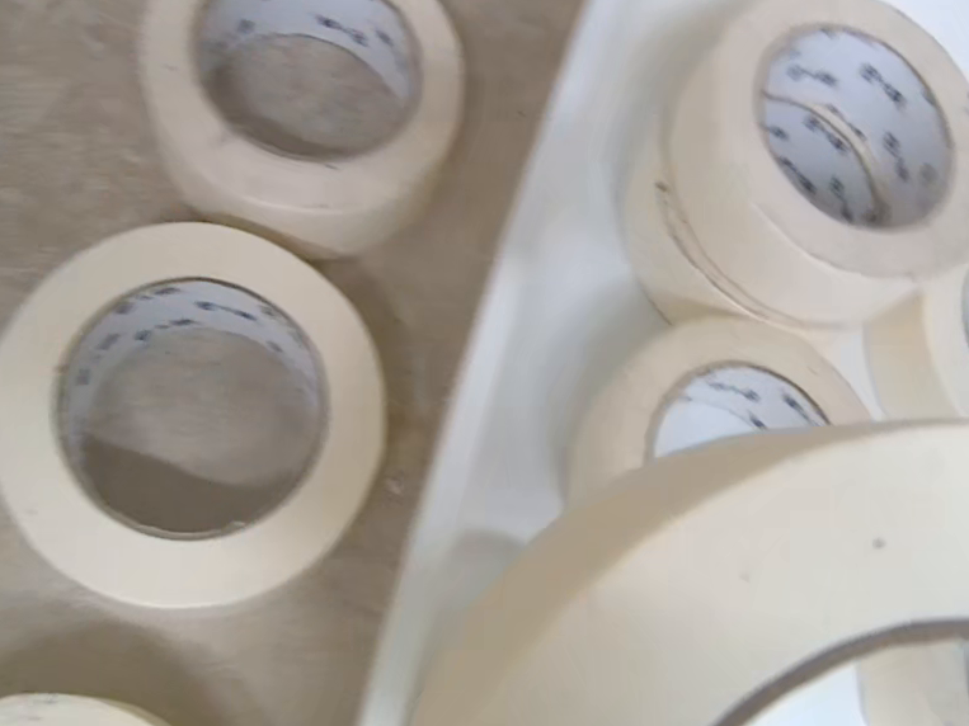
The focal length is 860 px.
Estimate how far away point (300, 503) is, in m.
0.26
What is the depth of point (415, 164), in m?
0.30
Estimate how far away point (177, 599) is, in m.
0.25
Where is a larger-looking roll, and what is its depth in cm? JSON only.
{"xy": [831, 154], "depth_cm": 36.2}
